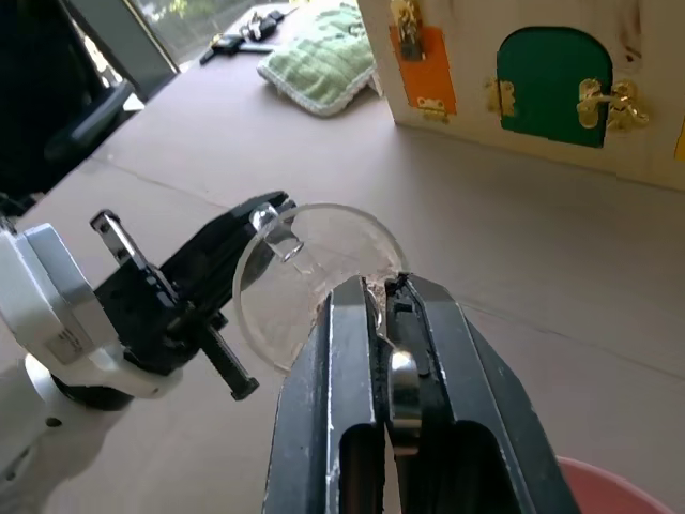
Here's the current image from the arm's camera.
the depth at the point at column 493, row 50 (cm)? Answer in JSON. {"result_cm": 25.5}
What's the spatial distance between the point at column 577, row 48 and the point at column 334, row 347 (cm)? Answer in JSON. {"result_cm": 23.7}
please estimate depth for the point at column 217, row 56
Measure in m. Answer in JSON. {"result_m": 0.647}
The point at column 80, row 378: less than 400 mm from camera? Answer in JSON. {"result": true}
